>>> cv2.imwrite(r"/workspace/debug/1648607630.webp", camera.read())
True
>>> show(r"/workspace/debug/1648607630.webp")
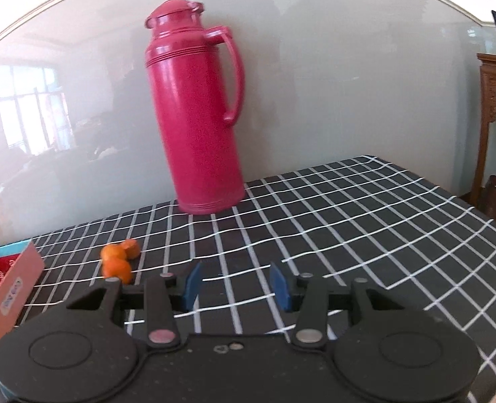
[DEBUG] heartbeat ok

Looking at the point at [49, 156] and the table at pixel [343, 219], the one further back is the point at [49, 156].
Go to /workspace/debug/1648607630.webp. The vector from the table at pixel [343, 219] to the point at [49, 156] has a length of 60.2 cm.
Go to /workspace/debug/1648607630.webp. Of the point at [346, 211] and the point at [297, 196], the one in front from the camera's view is the point at [346, 211].
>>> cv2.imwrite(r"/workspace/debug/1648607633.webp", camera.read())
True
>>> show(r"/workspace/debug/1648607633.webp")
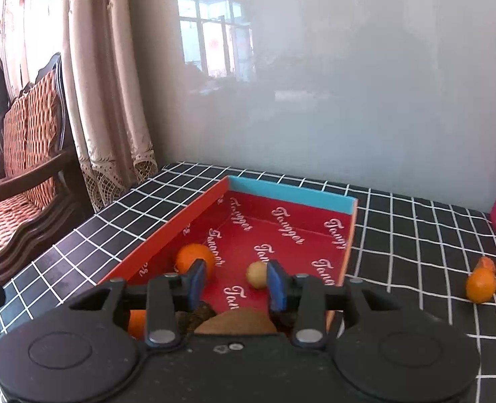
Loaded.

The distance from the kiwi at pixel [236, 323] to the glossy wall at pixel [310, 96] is 37.4 cm.
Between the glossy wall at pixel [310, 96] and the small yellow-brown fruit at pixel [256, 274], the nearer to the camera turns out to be the small yellow-brown fruit.
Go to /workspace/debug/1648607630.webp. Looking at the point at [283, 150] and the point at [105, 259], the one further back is the point at [283, 150].
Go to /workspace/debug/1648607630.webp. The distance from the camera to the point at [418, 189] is 38.8 cm.
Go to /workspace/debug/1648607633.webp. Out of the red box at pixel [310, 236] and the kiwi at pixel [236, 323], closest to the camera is the kiwi.
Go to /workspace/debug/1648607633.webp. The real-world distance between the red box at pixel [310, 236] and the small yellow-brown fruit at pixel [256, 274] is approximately 9.8 cm.
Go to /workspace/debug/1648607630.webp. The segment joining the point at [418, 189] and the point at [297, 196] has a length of 23.6 cm.
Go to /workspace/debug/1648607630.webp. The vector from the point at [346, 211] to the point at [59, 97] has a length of 60.3 cm.
